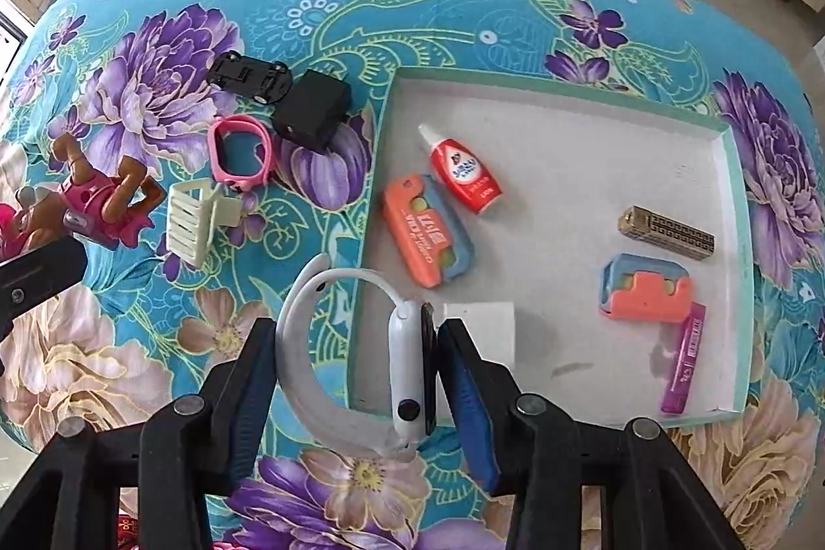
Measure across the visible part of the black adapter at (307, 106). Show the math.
Actual size ≈ 4.5 cm
Edge pixels: (285, 95), (340, 122)
Apparent size = sqrt((340 - 285)^2 + (122 - 95)^2) = 61 px
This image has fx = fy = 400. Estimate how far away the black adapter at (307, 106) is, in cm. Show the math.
Distance from the camera = focal length * actual size / apparent size = 400 * 4.5 / 61 = 29.5 cm
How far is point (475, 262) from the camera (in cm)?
25.4
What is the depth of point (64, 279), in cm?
11.8
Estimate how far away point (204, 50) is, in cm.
33.7
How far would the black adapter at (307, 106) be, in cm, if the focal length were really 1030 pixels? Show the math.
Distance from the camera = focal length * actual size / apparent size = 1030 * 4.5 / 61 = 76.0 cm
